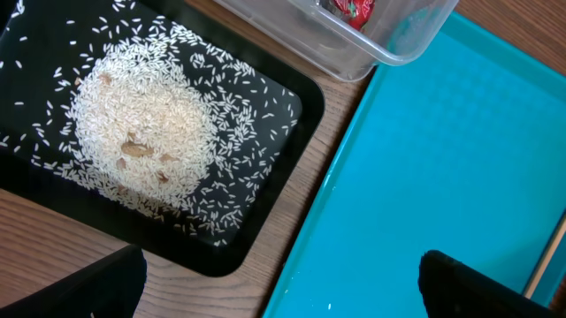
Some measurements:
**Question:** What's the forward offset of the black tray at (26, 180) from the fingertips along the tool axis? Use cm. No need to be exact. Leave out the unit.
**Answer:** 13

**Question:** Determine the left-right offset of the small brown food scrap at (134, 149) from the fingertips. Use cm. No need to be exact.
**Answer:** left: 13

**Question:** Quick check: fingertips to the teal tray at (445, 181), along the approach axis, how far? Use cm. No need to be exact. Leave out the unit.
**Answer:** 19

**Question:** What's the along-axis gap between the gripper tips and the small brown food scrap at (134, 149)? Use cm. No need to be exact. Leave out the unit.
**Answer:** 16

**Question:** In which direction and by how much should the end effector translate sideways to align with the teal tray at (445, 181)? Use cm. No need to be exact.
**Answer:** right: 17

